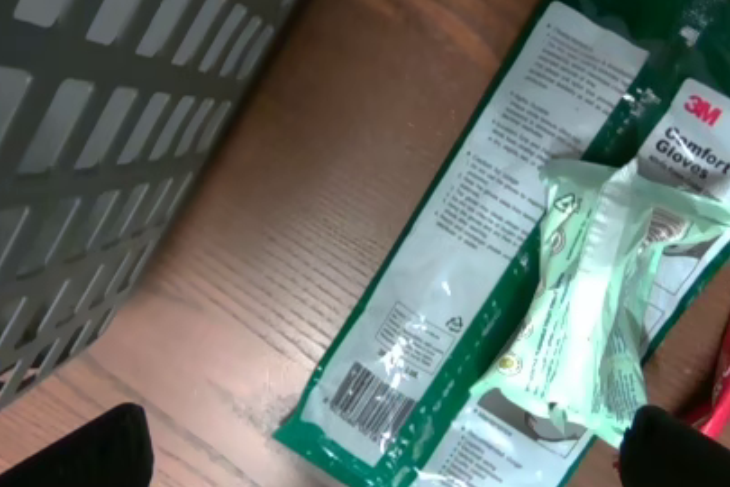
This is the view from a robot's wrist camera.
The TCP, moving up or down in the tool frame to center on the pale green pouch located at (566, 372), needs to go 8.9 cm down.
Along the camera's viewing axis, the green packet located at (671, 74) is 26.1 cm out.
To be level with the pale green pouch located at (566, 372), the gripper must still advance 12.4 cm.
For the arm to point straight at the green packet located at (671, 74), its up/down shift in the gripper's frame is 2.0 cm up.
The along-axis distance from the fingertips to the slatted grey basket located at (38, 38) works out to 4.9 cm.
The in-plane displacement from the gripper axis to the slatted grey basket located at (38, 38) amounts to 6.6 cm left and 5.6 cm up.
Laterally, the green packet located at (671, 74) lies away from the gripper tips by 13.1 cm right.
